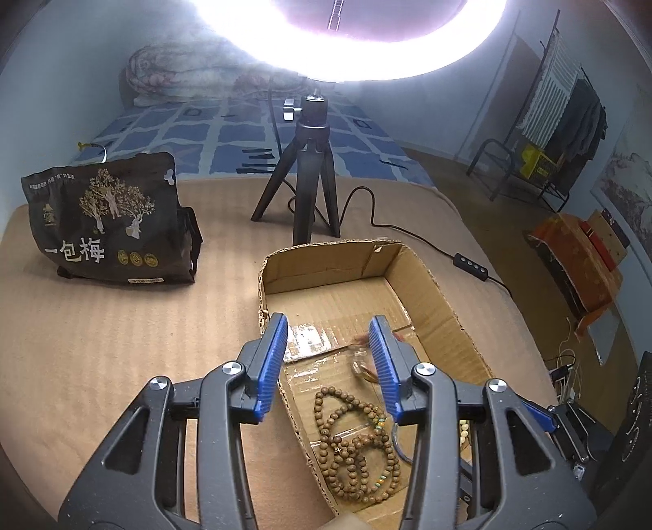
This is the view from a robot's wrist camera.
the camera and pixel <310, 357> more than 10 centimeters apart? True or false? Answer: true
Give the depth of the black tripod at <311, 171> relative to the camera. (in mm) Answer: 225 millimeters
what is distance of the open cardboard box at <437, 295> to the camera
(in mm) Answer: 245 millimeters
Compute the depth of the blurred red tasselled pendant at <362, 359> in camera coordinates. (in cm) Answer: 23.4 centimeters
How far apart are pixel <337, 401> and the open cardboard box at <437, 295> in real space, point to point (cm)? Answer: 14.6 centimeters
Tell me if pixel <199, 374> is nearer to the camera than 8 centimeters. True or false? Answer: false
